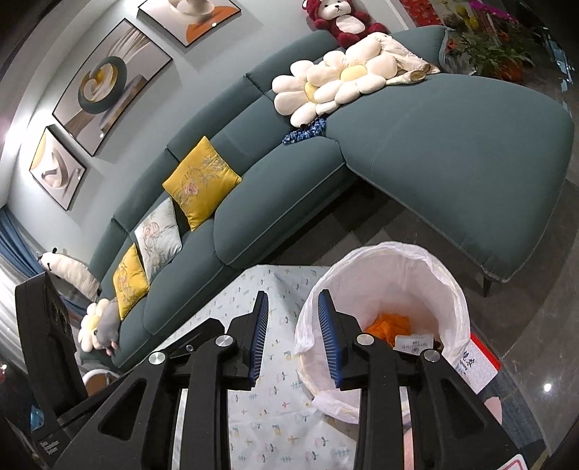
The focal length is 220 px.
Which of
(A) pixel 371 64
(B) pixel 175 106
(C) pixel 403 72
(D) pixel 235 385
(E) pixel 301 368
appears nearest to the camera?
(D) pixel 235 385

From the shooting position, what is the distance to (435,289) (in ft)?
0.940

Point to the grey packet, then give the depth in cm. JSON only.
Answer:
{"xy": [413, 341], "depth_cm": 33.4}

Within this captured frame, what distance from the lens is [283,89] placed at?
111.4 cm

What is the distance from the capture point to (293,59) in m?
1.114

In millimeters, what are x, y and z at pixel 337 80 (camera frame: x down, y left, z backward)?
(-938, -265, -1019)

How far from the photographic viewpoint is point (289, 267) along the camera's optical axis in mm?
564

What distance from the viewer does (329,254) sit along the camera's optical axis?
3.501 ft

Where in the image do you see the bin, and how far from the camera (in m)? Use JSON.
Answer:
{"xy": [398, 253], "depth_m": 0.315}

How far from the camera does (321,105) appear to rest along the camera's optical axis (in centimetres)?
106.2

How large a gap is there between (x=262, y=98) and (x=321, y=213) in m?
0.840

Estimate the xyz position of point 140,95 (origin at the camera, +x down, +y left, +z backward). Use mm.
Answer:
(-1050, 1067, -1066)

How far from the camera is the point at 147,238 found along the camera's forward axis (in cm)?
121.7

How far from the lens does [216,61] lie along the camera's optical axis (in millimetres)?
1097

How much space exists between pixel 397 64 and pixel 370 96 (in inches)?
10.36

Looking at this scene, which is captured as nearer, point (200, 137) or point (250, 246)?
point (250, 246)

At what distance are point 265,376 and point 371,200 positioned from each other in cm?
98.8

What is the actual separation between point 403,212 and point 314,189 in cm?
42.0

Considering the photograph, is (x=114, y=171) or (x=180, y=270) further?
(x=114, y=171)
